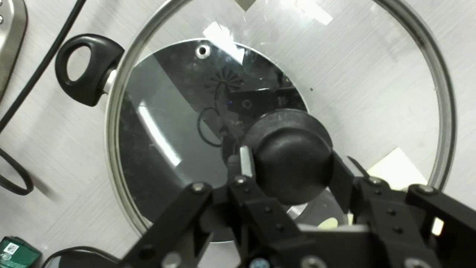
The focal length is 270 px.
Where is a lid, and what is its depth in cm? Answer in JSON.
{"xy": [230, 60], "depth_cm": 18.9}
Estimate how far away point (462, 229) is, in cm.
9.9
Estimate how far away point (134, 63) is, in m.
0.185
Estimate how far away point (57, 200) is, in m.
0.470
